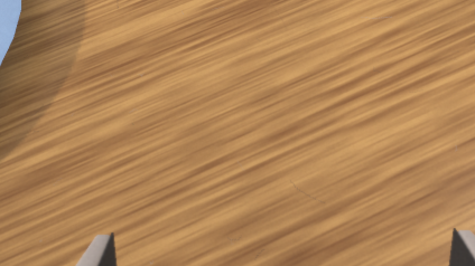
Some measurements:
<question>Where does pixel (304, 239) sit, left or right, with respect to the gripper?</question>
<answer>To reach pixel (304, 239), the hand has to go right.</answer>
<question>Moving forward 20 cm along where it's aimed, does the hand stay short of pixel (304, 239)? Write 1 for yes and 0 for no.</question>
<answer>0</answer>
